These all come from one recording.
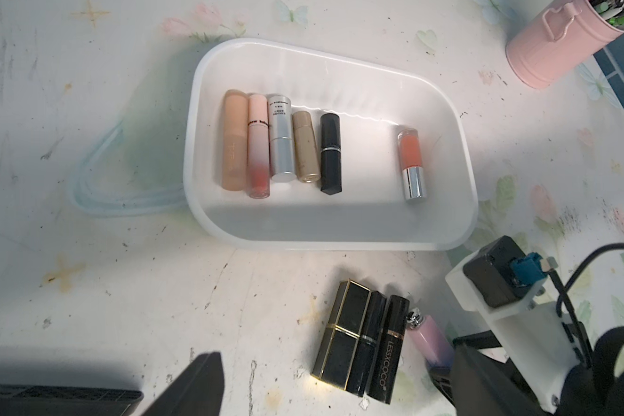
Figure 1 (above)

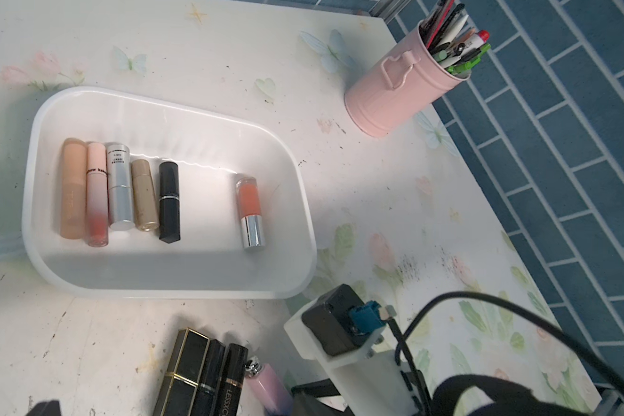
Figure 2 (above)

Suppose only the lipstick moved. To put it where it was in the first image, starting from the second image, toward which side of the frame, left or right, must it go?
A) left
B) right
B
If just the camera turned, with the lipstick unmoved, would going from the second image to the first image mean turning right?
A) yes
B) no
B
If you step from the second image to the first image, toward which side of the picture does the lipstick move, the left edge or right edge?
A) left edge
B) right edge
B
